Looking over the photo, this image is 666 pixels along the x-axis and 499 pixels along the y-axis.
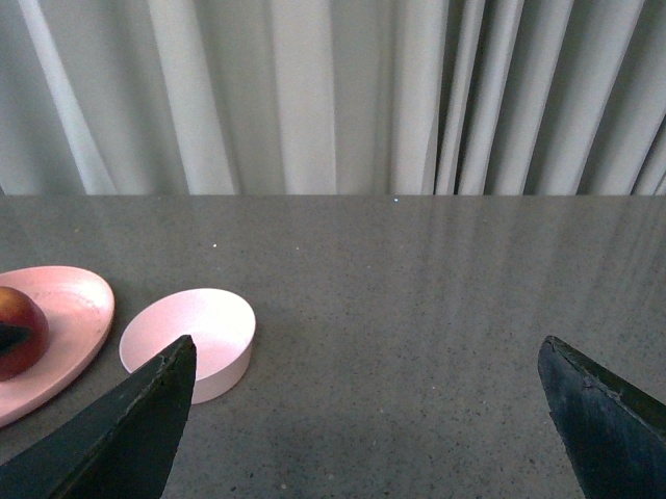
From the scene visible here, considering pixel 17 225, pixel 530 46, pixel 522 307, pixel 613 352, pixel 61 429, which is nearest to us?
pixel 61 429

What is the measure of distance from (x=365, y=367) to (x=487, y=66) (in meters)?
0.464

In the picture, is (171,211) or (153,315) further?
(171,211)

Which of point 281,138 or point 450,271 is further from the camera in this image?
point 281,138

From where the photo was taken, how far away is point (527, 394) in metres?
0.373

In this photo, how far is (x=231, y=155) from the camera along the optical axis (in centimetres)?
71.4

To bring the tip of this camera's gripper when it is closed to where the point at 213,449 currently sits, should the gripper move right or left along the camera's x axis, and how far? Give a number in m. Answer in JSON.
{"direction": "left", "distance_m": 0.104}

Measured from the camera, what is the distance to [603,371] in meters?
0.085

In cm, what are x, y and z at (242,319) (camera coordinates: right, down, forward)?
(-9.1, 6.6, 41.9)

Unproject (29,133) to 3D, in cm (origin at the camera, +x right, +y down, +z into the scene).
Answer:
(-52.5, -20.9, 70.9)

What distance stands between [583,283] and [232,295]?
42.6cm

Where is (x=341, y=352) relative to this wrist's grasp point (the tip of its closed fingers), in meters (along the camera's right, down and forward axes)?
(0.001, 0.076, 0.316)

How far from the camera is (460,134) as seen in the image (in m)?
0.658

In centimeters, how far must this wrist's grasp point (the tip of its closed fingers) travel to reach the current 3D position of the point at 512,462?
29.2

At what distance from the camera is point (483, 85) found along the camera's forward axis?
1.993ft

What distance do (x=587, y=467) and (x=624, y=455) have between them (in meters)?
0.012

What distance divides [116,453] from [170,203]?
0.709 meters

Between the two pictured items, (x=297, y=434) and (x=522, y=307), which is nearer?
(x=297, y=434)

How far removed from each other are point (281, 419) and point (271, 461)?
0.038 metres

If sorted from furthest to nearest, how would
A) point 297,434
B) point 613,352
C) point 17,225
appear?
1. point 17,225
2. point 613,352
3. point 297,434

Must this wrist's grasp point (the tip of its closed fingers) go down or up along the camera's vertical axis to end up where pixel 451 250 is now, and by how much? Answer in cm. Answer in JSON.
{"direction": "up", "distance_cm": 2.9}

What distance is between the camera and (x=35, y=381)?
38.2cm

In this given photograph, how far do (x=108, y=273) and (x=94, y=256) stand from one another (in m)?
0.059

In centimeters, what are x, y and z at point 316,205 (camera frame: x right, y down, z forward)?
(-2.8, -8.5, 71.3)

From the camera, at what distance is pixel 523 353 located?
0.415 m

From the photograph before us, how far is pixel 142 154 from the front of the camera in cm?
72.1

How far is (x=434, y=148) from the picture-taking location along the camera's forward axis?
2.201 ft
